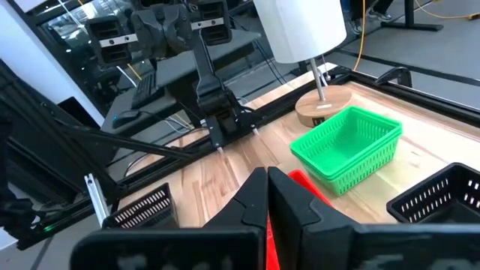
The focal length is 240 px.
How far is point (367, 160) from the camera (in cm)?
37.8
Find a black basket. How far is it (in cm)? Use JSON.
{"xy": [442, 199], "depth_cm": 31.5}
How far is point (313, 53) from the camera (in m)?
0.463
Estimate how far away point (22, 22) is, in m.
2.652
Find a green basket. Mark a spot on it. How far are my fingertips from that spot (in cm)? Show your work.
Where the fingertips would meet: at (267, 175), depth: about 10.9 cm
Green basket: at (347, 147), depth: about 46.9 cm
Forward = object depth - fingertip depth = 46.9 - 10.9 = 36.0 cm
Right of the fingertips: about 19.2 cm
Down from the fingertips: about 0.6 cm
Distance = sqrt(forward^2 + right^2 + down^2) = sqrt(36.0^2 + 19.2^2 + 0.6^2) = 40.8 cm
